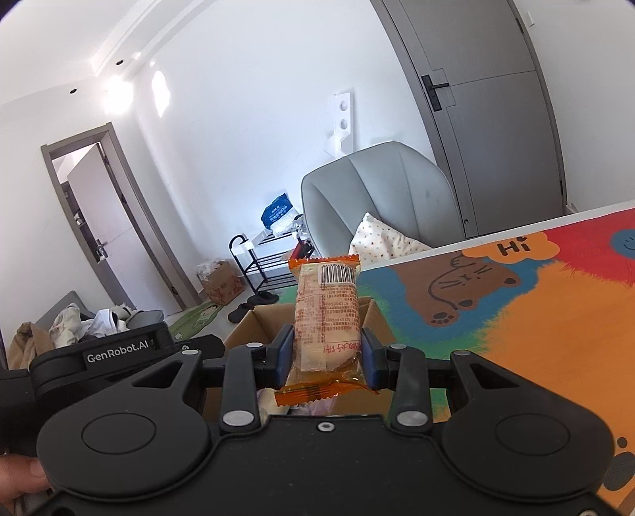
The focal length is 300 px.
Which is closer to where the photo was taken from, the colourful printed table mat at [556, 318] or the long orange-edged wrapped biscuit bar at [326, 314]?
The long orange-edged wrapped biscuit bar is closer to the camera.
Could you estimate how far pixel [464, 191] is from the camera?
Somewhere near 167.1 centimeters.
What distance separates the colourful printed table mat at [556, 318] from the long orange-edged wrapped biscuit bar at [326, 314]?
Looks like 28.1 centimeters.
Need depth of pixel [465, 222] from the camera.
176.4 centimeters from the camera.
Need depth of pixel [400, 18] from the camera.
Pixel [400, 18] sits about 123.5 centimeters away.
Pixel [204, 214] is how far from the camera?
It's roughly 235.8 centimeters from the lens.
